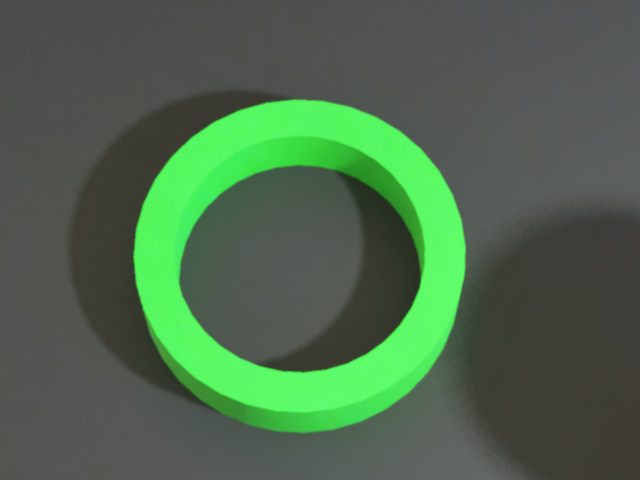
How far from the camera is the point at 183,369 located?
601 millimetres

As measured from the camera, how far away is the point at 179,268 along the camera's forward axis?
632 millimetres

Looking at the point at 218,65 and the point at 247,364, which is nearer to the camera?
the point at 247,364

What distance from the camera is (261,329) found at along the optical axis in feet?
2.057

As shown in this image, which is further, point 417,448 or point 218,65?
point 218,65

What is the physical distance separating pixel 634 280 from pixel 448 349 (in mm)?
63

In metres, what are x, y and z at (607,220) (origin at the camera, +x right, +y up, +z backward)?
(0.091, 0.006, -0.640)

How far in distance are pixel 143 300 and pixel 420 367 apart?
8.5cm

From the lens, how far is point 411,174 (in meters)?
0.619

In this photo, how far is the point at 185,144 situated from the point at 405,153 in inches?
2.67

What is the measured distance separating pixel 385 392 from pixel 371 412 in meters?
0.016

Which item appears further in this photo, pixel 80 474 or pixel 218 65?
pixel 218 65

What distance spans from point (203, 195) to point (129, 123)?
40mm

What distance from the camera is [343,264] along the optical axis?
63.4cm

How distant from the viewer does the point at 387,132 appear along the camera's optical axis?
0.624m

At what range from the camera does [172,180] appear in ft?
2.027

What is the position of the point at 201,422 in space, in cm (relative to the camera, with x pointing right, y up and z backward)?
(-3.6, -5.6, -61.7)

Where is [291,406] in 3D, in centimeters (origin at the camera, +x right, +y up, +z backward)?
(-0.8, -4.9, -59.4)

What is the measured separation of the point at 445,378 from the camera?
24.48 inches

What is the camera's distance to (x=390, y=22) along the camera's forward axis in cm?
66.3

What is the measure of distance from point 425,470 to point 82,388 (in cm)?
10.8
